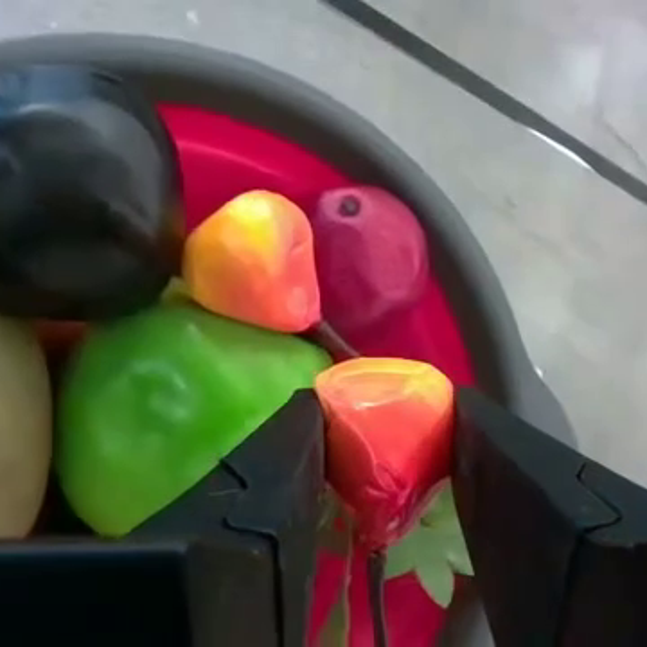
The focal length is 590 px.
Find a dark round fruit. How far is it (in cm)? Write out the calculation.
Position in the image: (47, 173)
Opposite edges: (52, 65), (52, 317)
Apparent size = 317 − 65 = 252 px
Actual size ≈ 5.4 cm
Distance = focal length × actual size / apparent size = 590 × 5.4 / 252 = 12.6 cm
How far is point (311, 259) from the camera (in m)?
0.143
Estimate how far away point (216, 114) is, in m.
0.165
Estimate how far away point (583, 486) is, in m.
0.068
